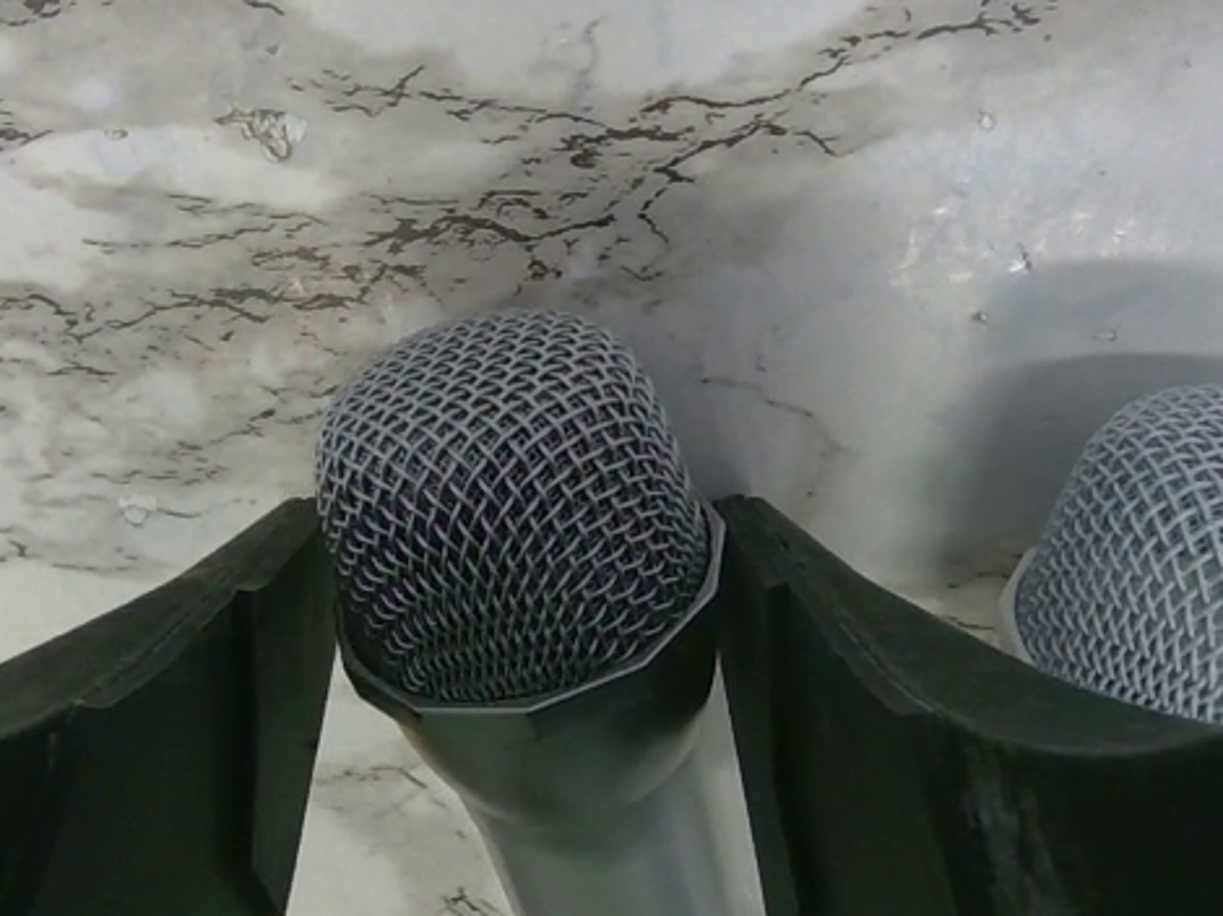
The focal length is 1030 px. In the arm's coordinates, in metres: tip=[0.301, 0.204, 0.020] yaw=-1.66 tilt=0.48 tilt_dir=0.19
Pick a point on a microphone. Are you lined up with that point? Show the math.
Microphone: pixel (524, 539)
Where the gripper would land: (527, 525)
Gap right in the picture ~ 0.005 m
Gap up in the picture ~ 0.014 m
Picture right, in the arm's axes = (cos(yaw), sin(yaw)) = (cos(-1.66), sin(-1.66)) = (-0.089, -0.996)
Picture up, in the arm's axes = (-sin(yaw), cos(yaw)) = (0.996, -0.089)
Move = gap right * picture right + gap up * picture up = 0.005 * (-0.089, -0.996) + 0.014 * (0.996, -0.089) = (0.013, -0.006) m
New position = tip + move = (0.301, 0.204) + (0.013, -0.006) = (0.314, 0.198) m
Length of the move = sqrt(0.013**2 + (-0.006)**2) = 0.014 m
Lined up (within 0.02 m)? 0.014 < 0.02, so yes
